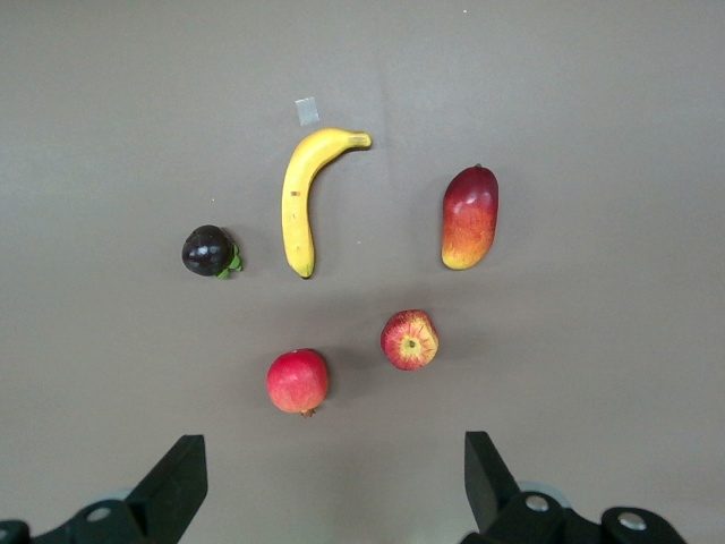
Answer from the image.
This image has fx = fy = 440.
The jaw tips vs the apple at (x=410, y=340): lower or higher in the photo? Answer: lower
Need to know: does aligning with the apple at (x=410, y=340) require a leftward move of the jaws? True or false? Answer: false
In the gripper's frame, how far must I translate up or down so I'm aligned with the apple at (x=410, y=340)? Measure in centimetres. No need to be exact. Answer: 4 centimeters down
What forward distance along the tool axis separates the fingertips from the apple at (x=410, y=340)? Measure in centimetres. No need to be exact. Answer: 35 centimeters
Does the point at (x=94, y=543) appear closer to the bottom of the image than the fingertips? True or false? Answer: true
